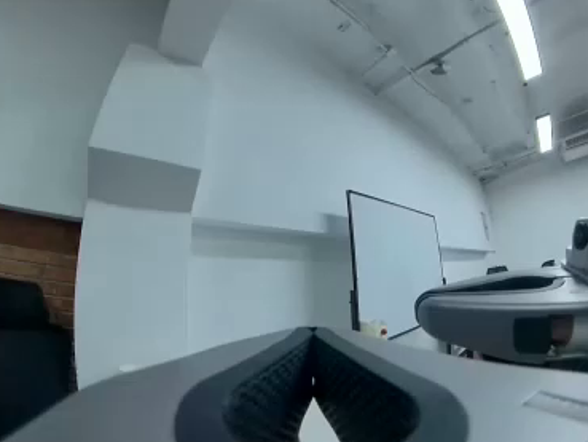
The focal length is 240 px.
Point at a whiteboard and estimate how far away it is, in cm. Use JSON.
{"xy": [392, 256], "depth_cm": 150.5}
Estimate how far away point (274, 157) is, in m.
1.31
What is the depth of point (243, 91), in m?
1.30
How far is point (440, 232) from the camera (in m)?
2.48
